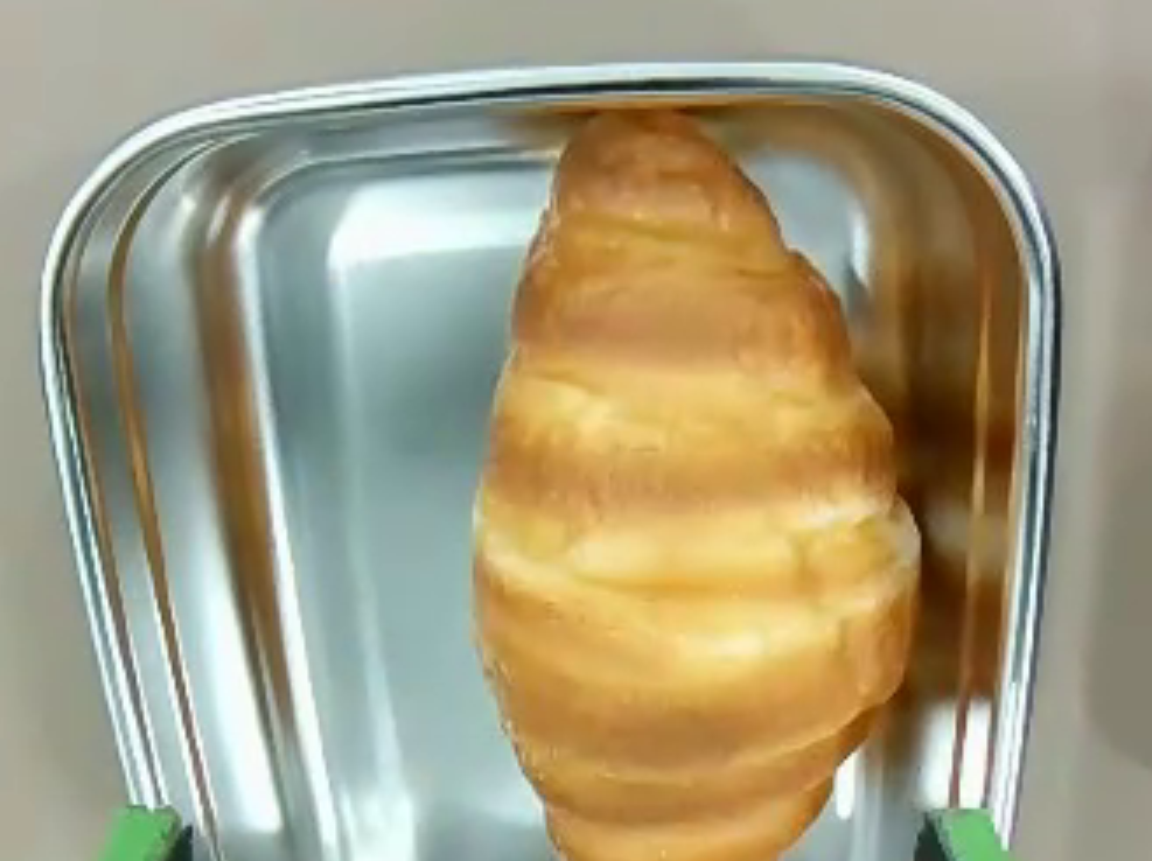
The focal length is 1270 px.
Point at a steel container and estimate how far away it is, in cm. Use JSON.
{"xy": [278, 285], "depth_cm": 20.2}
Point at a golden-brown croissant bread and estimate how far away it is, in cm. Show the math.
Position in the image: (698, 544)
Edge pixels: (477, 539), (915, 539)
Apparent span = 915 - 477 = 438 px
Physical span ≈ 6.4 cm
Depth = focal length * physical span / apparent span = 1270 * 6.4 / 438 = 18.6 cm
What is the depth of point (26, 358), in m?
0.21
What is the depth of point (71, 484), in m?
0.16
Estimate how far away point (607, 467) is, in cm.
17.1
